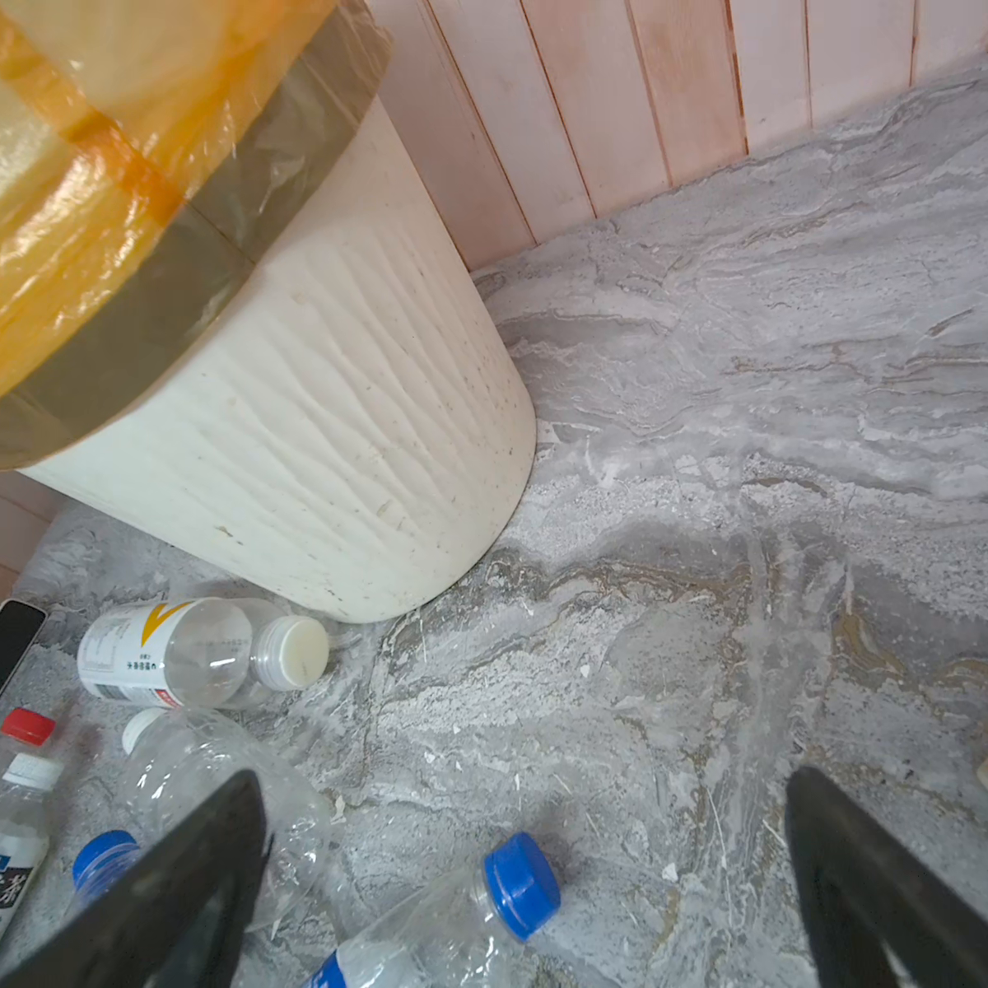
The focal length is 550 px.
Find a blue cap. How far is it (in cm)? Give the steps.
Position in the image: (524, 887)
Opposite edges: (495, 903), (550, 868)
Size in the image = sqrt((550 - 495)^2 + (903 - 868)^2) = 65 px
Physical size ≈ 2.4 cm
Depth = focal length * physical size / size in the image = 550 * 2.4 / 65 = 20.3 cm
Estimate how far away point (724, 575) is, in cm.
27.2
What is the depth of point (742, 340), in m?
0.345
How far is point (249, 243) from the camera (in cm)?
18.5
